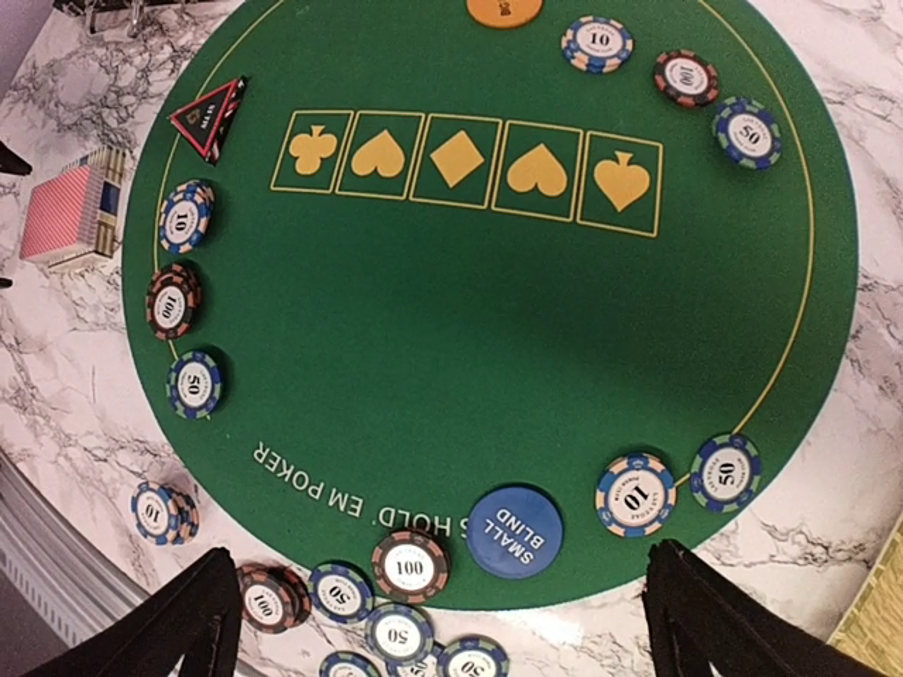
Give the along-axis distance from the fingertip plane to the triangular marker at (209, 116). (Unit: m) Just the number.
0.259
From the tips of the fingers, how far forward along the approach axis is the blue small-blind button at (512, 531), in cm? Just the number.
9.9
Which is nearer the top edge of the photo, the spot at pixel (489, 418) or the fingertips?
the spot at pixel (489, 418)
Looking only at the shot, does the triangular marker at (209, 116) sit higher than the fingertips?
yes
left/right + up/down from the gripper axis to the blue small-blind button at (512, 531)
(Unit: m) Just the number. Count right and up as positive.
(0.035, -0.098)
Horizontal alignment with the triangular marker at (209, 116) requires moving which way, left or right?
left
